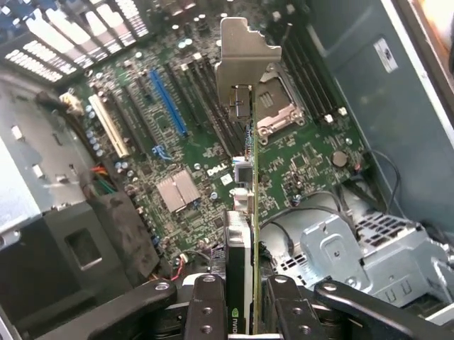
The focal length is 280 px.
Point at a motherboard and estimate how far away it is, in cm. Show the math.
Position in the image: (153, 118)
Opposite edges: (109, 171), (324, 68)
Apparent size = √((324 − 109)² + (171 − 68)²) = 238 px
Real size ≈ 30.9 cm
Distance from the camera = focal length × real size / apparent size = 280 × 30.9 / 238 = 36.4 cm
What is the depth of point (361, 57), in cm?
29.6
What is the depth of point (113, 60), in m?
0.363
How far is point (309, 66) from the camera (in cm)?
36.6
